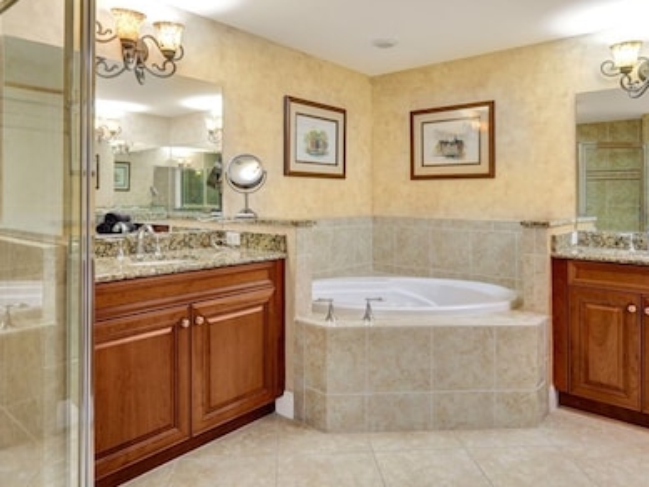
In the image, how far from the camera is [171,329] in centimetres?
207

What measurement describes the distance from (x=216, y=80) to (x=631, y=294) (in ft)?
8.52

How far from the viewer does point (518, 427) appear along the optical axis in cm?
247

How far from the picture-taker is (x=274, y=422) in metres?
2.53

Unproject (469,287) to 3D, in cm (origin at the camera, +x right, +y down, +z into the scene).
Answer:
(101, 30, 327)

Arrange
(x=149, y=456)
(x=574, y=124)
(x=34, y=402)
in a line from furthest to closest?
(x=574, y=124) > (x=149, y=456) > (x=34, y=402)

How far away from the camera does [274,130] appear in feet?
10.3

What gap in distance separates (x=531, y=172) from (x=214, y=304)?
2350mm

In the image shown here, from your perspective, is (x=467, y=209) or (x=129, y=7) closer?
(x=129, y=7)

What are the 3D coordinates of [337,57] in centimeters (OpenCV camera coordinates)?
(10, -142, 341)

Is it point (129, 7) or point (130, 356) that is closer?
point (130, 356)

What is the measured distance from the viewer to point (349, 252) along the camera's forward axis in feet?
12.3

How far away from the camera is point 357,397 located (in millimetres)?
2432

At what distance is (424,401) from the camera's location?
2451 mm

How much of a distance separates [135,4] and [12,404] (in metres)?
1.94

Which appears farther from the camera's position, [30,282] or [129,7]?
[129,7]

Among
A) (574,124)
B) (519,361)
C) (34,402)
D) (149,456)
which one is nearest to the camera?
(34,402)

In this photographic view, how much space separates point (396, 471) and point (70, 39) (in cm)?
215

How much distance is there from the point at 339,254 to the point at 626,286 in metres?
1.90

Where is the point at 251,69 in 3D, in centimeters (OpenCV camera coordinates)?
(-48, -115, 294)

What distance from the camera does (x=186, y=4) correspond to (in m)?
2.45

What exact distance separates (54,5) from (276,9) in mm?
1168

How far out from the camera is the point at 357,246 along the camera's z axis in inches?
151
